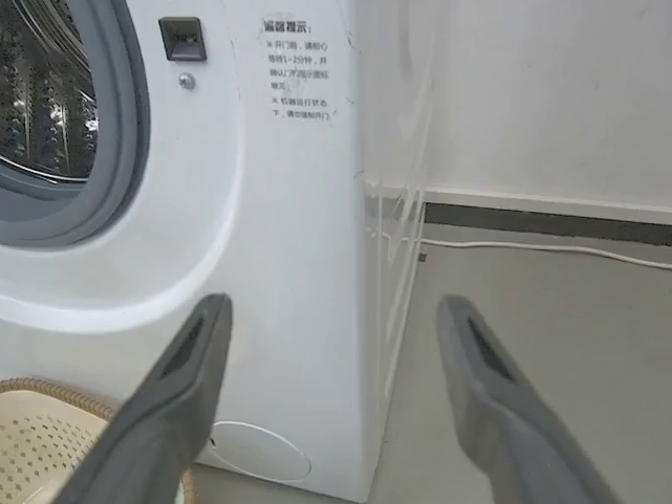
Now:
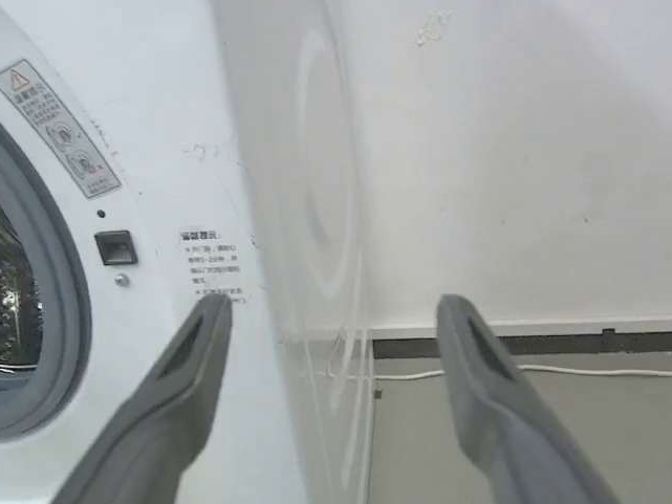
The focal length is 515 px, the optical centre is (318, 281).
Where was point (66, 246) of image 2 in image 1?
[126, 34]
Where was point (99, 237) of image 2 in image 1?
[163, 23]
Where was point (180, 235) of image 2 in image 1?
[263, 24]
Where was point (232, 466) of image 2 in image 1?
[286, 300]
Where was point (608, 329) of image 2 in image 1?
out of view
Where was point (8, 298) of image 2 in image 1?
[56, 111]
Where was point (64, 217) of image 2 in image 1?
out of view
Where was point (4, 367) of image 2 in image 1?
[54, 177]
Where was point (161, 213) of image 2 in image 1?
out of view
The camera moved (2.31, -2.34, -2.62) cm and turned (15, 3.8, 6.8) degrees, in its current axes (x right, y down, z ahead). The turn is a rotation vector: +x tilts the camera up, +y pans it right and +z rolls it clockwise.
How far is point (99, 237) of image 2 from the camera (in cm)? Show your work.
Same point in image 1: (163, 23)
Lens distortion: small
Corrected for the turn = (163, 23) rotated by (-15, -3.8, -6.8) degrees = (120, 191)
Disparity in y = 191 - 237 = -46 px
Pixels from centre = 191 - 281 = -90 px
Depth = (focal length * move down - pixels from centre * move ahead) / disparity = (515 * (-2.34) - (-90) * (-2.62)) / (-46) = (-1205.1 - 235.8) / (-46) = -1440.9 / (-46) = 31.3 cm
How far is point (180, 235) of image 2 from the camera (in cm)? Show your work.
Same point in image 1: (263, 24)
Lens distortion: small
Corrected for the turn = (263, 24) rotated by (-15, -3.8, -6.8) degrees = (214, 183)
Disparity in y = 183 - 235 = -52 px
Pixels from centre = 183 - 281 = -98 px
Depth = (focal length * move down - pixels from centre * move ahead) / disparity = (515 * (-2.34) - (-98) * (-2.62)) / (-52) = (-1205.1 - 256.76) / (-52) = -1461.86 / (-52) = 28.1 cm
